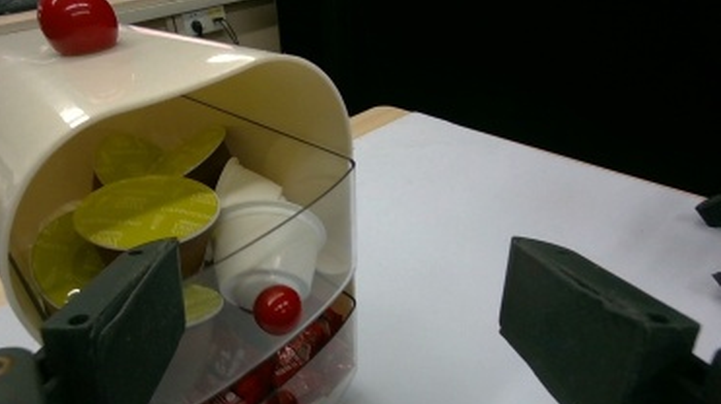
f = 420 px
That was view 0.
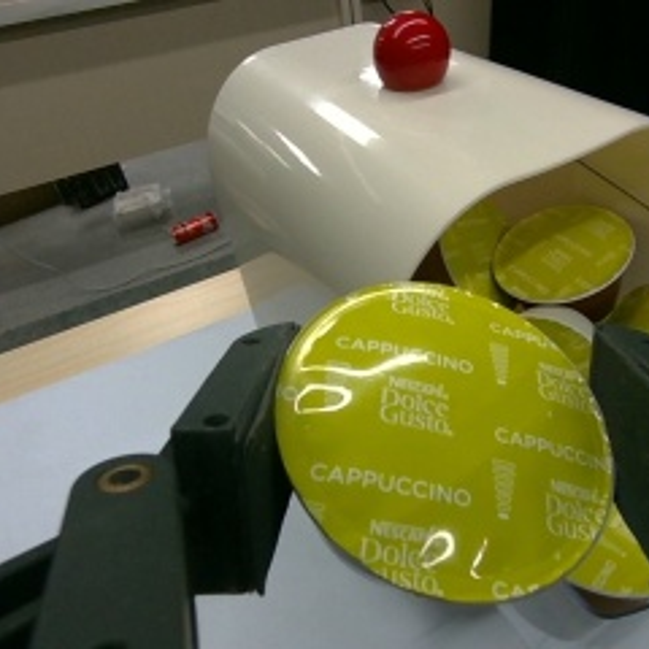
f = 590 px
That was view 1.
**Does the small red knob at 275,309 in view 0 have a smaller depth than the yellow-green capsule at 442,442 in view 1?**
no

